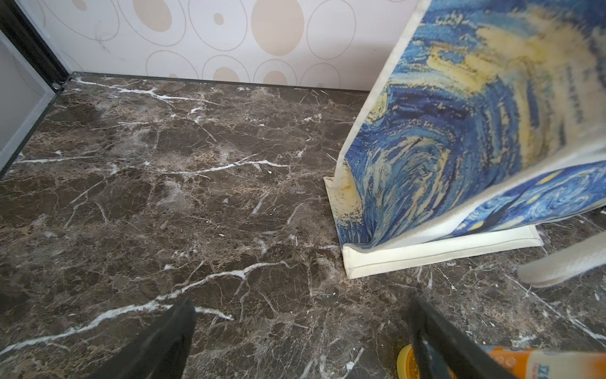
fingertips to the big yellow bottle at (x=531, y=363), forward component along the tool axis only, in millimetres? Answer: 7 millimetres
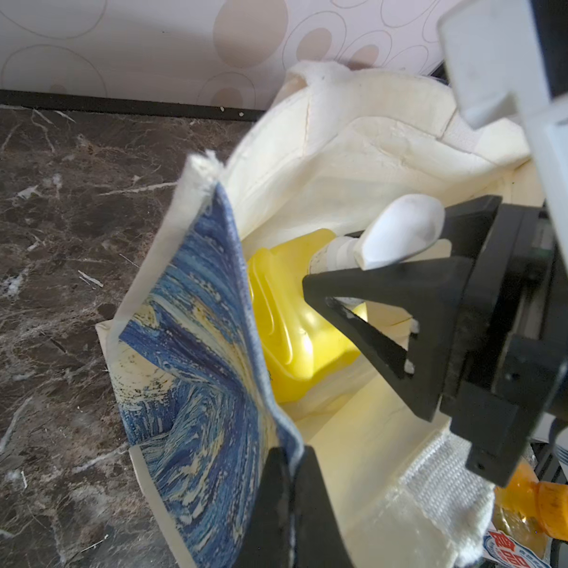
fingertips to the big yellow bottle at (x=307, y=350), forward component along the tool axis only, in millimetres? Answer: 81 millimetres
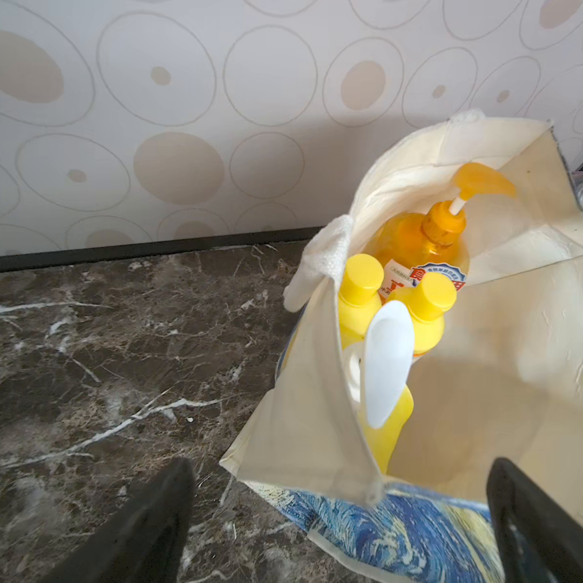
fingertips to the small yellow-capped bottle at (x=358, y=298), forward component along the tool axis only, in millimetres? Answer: 138 millimetres
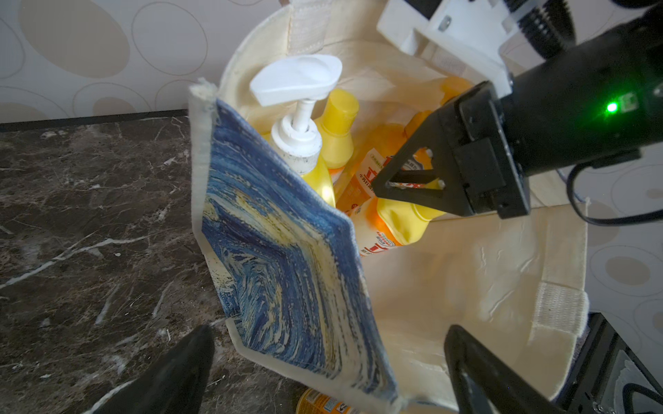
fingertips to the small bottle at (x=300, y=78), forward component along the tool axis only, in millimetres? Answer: 68 millimetres
